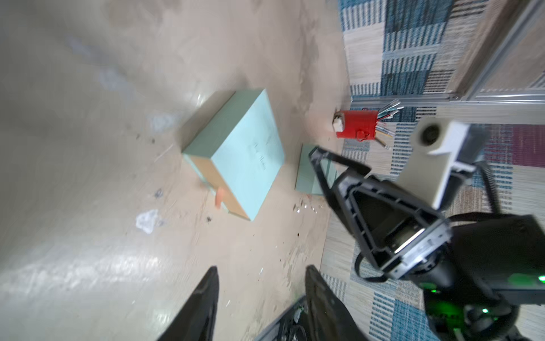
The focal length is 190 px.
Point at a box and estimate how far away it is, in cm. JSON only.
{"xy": [247, 153], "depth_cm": 17.2}
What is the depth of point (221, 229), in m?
0.204
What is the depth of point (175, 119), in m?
0.143
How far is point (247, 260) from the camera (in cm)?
25.9
